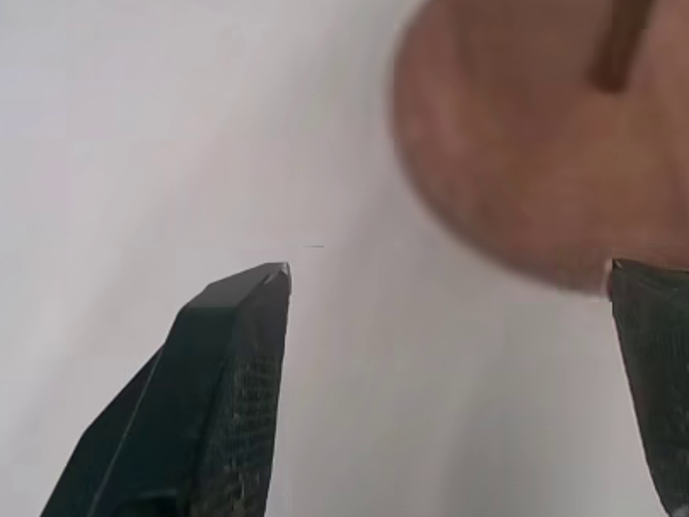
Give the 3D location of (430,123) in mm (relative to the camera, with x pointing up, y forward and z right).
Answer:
(43, 212, 28)

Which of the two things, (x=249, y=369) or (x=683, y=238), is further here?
(x=683, y=238)

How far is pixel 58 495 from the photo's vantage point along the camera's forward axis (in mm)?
65

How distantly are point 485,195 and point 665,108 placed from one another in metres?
0.064

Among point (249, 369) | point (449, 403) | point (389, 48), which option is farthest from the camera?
point (389, 48)

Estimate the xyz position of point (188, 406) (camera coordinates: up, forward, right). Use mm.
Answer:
(-14, 68, -15)

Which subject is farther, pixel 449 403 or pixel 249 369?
pixel 449 403

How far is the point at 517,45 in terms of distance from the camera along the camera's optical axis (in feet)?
0.717

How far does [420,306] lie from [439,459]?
0.145ft

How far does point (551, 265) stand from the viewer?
187 mm

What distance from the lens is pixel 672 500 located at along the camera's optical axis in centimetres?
7.9

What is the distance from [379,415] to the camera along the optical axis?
7.18 inches

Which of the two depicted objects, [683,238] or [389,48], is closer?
[683,238]

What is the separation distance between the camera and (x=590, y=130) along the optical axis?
0.200 metres

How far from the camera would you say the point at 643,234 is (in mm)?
184

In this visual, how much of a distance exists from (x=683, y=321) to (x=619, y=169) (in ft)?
0.423

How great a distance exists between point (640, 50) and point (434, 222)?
0.292ft

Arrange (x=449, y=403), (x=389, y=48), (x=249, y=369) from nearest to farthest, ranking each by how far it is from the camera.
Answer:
1. (x=249, y=369)
2. (x=449, y=403)
3. (x=389, y=48)

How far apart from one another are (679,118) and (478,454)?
0.387 feet

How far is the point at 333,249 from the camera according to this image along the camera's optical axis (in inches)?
8.25

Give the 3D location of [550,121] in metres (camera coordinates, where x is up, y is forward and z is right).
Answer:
(0.043, 0.204, 0.064)

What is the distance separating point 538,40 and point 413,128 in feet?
0.175

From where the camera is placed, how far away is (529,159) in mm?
200
